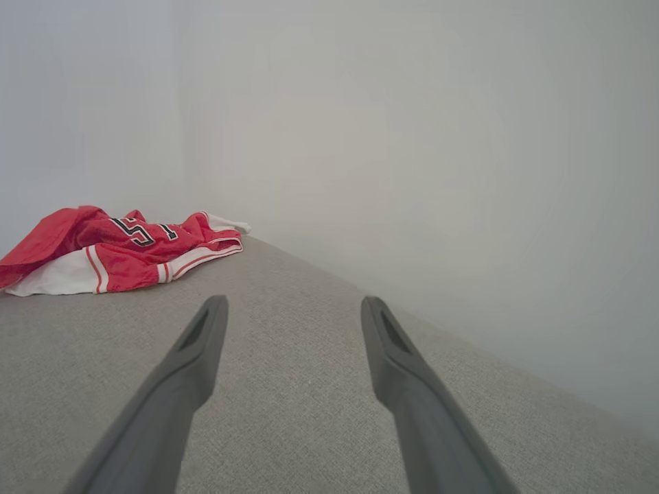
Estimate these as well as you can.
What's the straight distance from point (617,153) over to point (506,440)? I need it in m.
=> Straight line: 0.335 meters.
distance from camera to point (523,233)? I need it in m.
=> 0.481 meters, roughly.
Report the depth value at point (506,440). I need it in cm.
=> Looks like 27.4 centimeters.
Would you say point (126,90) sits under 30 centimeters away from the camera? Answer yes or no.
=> No
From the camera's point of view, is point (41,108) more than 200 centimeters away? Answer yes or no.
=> No
